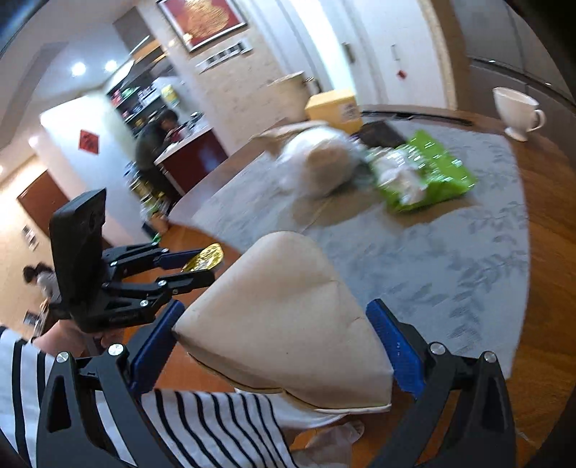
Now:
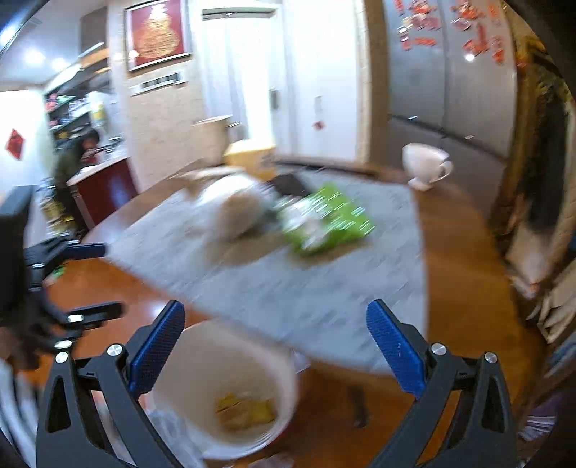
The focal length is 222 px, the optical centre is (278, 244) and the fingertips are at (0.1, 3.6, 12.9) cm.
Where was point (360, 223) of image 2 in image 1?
[459, 178]
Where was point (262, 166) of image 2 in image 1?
[347, 117]
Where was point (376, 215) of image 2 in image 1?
[475, 169]
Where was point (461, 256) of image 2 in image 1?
[563, 224]
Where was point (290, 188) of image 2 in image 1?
[379, 138]
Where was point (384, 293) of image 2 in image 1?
[488, 264]
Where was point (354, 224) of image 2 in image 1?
[452, 179]
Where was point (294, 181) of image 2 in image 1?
[383, 130]
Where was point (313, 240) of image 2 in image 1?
[412, 194]
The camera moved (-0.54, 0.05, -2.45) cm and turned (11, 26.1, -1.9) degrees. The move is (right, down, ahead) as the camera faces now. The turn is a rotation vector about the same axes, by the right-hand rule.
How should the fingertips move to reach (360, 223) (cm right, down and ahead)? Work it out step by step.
Same point in image 1: (459, 178)
Lens distortion: too large to triangulate
Depth by eye ~ 24.5 cm
Right of the camera ~ 9.5 cm
Down from the camera ~ -2.4 cm
Offset = (right, down, depth) - fingertips = (9.5, -2.4, 24.5) - (0.1, 3.6, 12.9) = (9.4, -6.0, 11.6) cm
Would closing now pinch that exact spot? no
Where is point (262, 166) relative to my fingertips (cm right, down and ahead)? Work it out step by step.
Same point in image 1: (347, 117)
Lens distortion: too large to triangulate
Depth by eye ~ 32.9 cm
Right of the camera ~ -2.4 cm
Down from the camera ~ -12.0 cm
Offset = (right, down, depth) - fingertips = (-2.4, -12.0, 32.9) - (0.1, 3.6, 12.9) = (-2.5, -15.6, 20.0) cm
Would closing now pinch that exact spot? no
